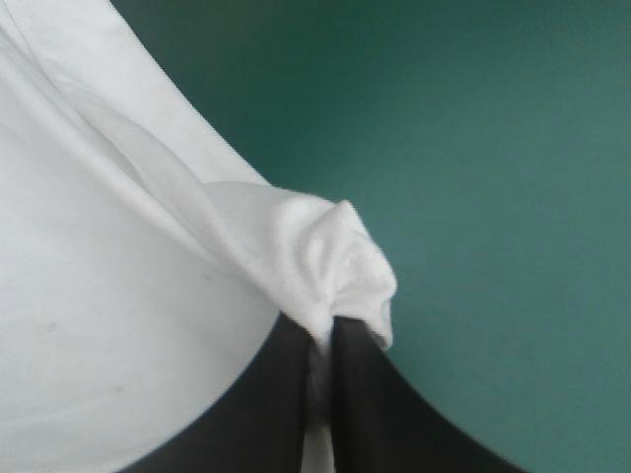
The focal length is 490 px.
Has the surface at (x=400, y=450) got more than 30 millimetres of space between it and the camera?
yes
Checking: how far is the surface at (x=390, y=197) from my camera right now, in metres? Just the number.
0.278
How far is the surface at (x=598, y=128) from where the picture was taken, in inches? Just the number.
10.8
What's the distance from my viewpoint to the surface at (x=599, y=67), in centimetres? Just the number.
28.0
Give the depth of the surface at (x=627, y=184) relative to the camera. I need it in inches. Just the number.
10.6
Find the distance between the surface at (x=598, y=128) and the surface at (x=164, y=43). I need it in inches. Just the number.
10.2
